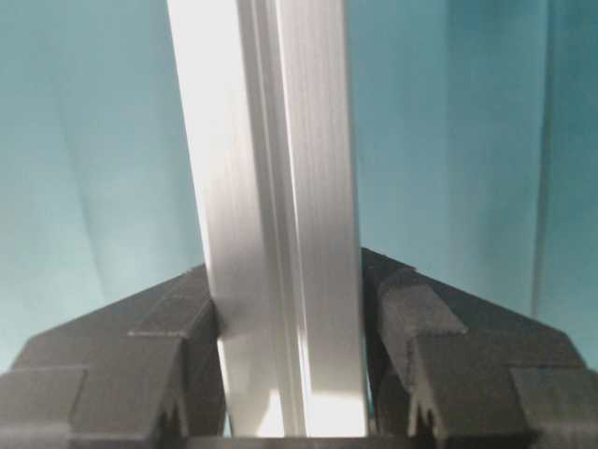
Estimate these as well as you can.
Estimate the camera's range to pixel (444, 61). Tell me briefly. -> Roughly 0.395 metres.
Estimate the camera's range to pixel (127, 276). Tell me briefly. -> Roughly 0.454 metres.
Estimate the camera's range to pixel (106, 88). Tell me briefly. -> Roughly 0.397 metres.
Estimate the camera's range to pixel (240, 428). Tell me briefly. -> Roughly 0.121 metres.
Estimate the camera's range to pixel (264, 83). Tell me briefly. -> Roughly 0.103 metres.
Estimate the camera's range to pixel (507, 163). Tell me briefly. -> Roughly 0.418 metres.
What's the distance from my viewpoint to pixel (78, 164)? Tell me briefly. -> Looks like 0.420 metres.
